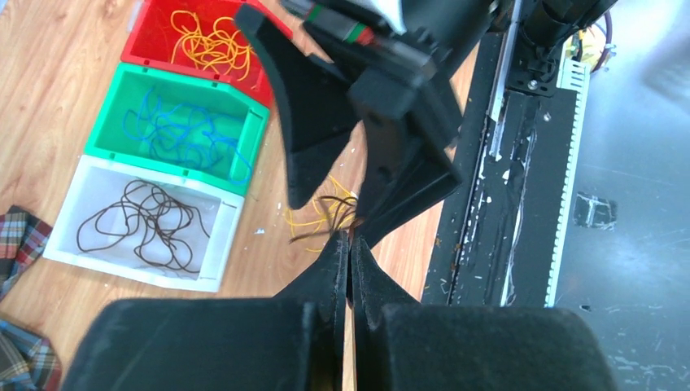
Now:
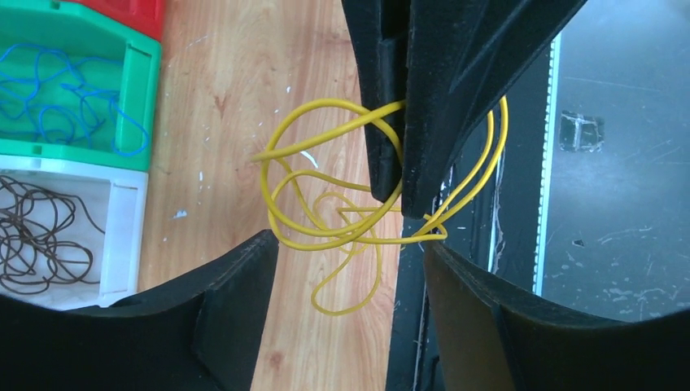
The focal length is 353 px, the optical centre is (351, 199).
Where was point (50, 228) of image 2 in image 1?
[174, 228]
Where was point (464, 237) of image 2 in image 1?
[479, 285]
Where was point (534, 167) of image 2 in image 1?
[548, 235]
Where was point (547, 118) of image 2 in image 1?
[563, 196]
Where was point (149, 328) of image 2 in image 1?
on the gripper
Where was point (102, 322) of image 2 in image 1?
on the gripper
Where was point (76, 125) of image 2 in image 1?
[203, 158]
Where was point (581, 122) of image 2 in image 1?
[595, 203]
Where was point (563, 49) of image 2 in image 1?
[582, 138]
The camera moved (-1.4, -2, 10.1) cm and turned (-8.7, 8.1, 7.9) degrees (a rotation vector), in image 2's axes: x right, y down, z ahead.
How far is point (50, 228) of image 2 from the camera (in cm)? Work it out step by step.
Match in image 1: (174, 228)
Lens distortion: small
With the camera's turn undone = (174, 228) rotated by (8.7, -8.1, -7.9) degrees = (110, 204)
Parallax in x = 110 - 50 = 60 px
Pixels from centre = 110 - 351 = -241 px
Depth = (focal length × move right - pixels from centre × move ahead) / parallax = (353 × (-1.4) - (-241) × 10.1) / 60 = (-494.2 - (-2434.1)) / 60 = 1939.9 / 60 = 32.3 cm
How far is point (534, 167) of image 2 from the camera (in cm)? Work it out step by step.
Match in image 1: (548, 235)
Lens distortion: small
With the camera's turn undone = (548, 235) rotated by (8.7, -8.1, -7.9) degrees = (487, 158)
Parallax in x = 487 - 534 = -47 px
Pixels from centre = 487 - 351 = 136 px
Depth = (focal length × move right - pixels from centre × move ahead) / parallax = (353 × (-1.4) - 136 × 10.1) / (-47) = (-494.2 - 1373.6) / (-47) = -1867.8 / (-47) = 39.7 cm
